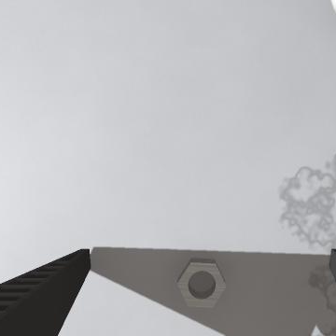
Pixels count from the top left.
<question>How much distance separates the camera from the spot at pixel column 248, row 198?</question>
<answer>12.6 centimetres</answer>
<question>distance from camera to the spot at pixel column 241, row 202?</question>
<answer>12.7 centimetres</answer>
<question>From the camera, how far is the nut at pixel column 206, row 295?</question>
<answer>12.0 centimetres</answer>
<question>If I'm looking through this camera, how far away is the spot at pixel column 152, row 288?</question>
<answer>12.7 centimetres</answer>
